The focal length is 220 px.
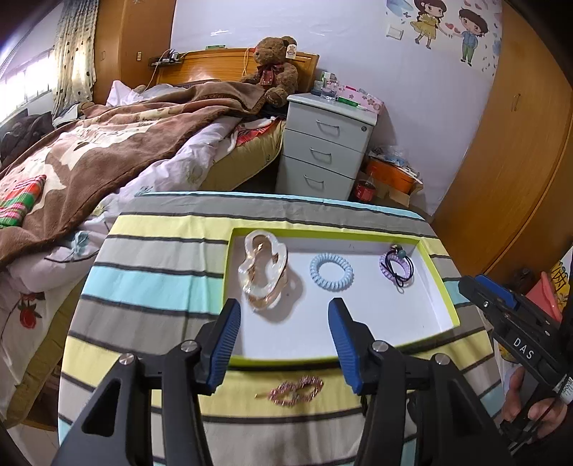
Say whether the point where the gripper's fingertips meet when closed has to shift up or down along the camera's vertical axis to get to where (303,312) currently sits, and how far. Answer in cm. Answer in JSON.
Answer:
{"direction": "down", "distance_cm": 3.5}

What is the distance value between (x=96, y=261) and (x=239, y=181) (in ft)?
2.270

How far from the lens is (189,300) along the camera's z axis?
0.213 m

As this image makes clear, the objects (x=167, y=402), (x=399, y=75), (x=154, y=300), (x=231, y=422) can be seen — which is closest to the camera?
(x=167, y=402)

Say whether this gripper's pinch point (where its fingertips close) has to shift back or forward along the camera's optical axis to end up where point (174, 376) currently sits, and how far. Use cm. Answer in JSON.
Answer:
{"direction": "back", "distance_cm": 7.3}

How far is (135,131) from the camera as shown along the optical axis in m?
0.699

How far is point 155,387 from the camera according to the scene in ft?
0.203

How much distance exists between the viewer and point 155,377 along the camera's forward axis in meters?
0.062

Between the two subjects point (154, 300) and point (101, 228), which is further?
point (101, 228)

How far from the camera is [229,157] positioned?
0.745 m

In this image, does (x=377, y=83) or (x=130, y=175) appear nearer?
(x=130, y=175)

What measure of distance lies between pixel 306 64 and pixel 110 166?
3.835ft

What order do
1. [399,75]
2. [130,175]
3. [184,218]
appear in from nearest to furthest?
1. [184,218]
2. [130,175]
3. [399,75]

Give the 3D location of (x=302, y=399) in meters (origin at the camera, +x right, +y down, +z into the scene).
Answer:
(0.017, 0.138, 0.163)

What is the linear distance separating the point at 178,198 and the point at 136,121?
91.1 centimetres

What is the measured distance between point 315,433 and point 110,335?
0.729 feet

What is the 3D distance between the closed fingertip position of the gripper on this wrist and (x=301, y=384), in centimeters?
10.1

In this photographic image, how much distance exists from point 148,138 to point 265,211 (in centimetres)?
66.3

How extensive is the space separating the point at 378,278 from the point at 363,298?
0.044m

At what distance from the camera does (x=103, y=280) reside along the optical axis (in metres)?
0.202

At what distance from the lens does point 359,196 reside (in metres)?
1.087

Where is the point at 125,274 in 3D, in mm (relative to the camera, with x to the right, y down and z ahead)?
(-191, 34, 216)

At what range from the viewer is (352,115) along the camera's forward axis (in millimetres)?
769

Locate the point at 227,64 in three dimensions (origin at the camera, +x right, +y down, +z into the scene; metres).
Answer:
(-0.398, -1.302, 1.135)

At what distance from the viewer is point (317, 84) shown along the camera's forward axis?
39.45 inches

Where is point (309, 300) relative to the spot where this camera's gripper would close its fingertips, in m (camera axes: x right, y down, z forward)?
(0.029, 0.024, 0.105)

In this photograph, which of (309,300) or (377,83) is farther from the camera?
(377,83)
